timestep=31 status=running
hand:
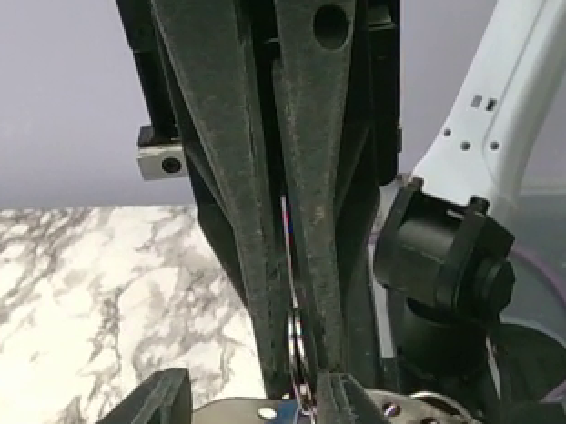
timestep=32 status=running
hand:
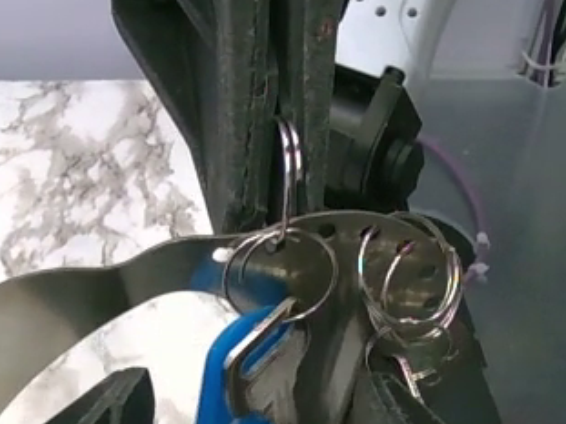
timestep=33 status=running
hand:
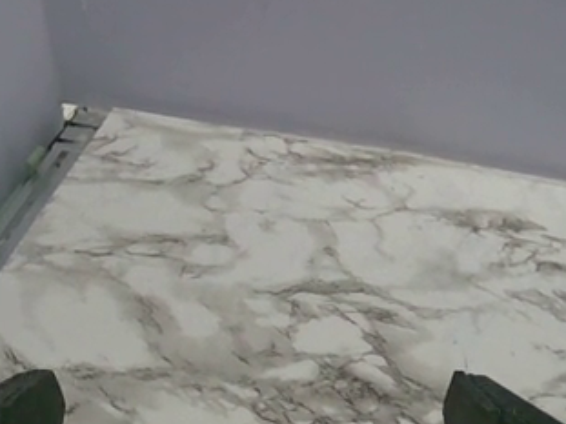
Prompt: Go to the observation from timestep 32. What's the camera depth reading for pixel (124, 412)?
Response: Looking through the camera, pixel (124, 412) is about 11.7 cm away.

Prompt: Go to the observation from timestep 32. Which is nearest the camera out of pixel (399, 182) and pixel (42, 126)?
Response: For pixel (399, 182) versus pixel (42, 126), closer to the camera is pixel (399, 182).

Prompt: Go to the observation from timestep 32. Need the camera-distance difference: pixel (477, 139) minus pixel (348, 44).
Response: Taking pixel (348, 44) as the reference, pixel (477, 139) is farther away by 23.3 cm.

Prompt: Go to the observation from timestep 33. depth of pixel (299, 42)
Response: The distance between the camera and pixel (299, 42) comes out to 68.4 cm.

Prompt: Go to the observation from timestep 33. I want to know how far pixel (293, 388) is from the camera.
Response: The z-distance from the camera to pixel (293, 388) is 49.2 cm.

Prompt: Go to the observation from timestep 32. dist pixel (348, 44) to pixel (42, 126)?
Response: Straight-line distance, pixel (348, 44) to pixel (42, 126): 33.3 cm.

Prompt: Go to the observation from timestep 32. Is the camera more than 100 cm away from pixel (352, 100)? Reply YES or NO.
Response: NO

